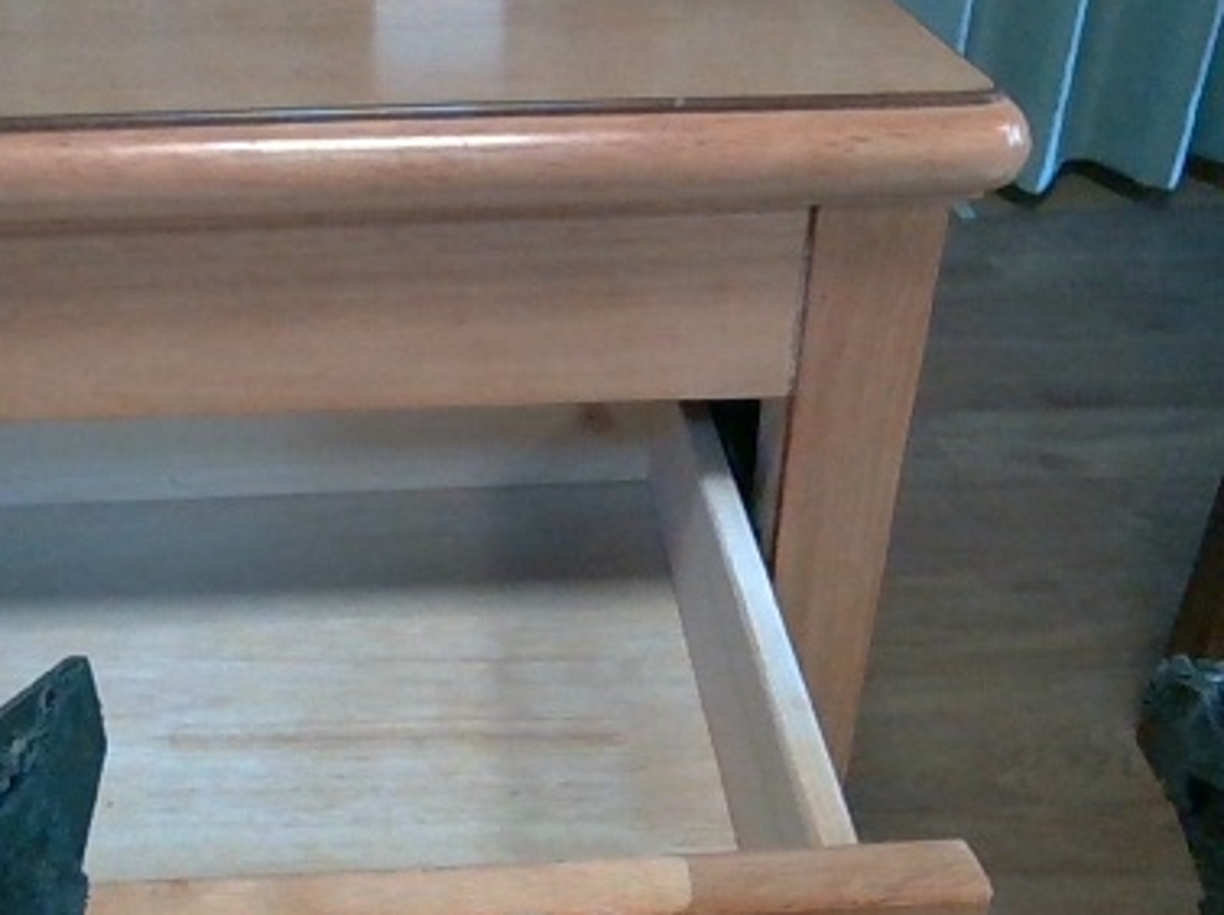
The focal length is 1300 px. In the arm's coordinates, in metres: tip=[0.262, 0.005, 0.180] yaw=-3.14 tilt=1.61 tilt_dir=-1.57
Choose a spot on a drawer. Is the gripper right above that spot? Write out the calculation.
Drawer: pixel (524, 822)
Spot straight below the gripper: below the picture
Offset right in the picture: about -0.009 m
Offset up in the picture: about 0.200 m
Picture right, in the arm's axes = (cos(yaw), sin(yaw)) = (cos(-3.14), sin(-3.14)) = (-1.000, -0.002)
Picture up, in the arm's axes = (-sin(yaw), cos(yaw)) = (0.002, -1.000)
Move = offset right * picture right + offset up * picture up = -0.009 * (-1.000, -0.002) + 0.200 * (0.002, -1.000) = (0.009, -0.200) m
New position = tip + move = (0.262, 0.005) + (0.009, -0.200) = (0.271, -0.195) m
Length of the move = sqrt(0.009^2 + (-0.200)^2) = 0.200 m
Lined up (within 0.02 m)? 0.200 >= 0.02, so no
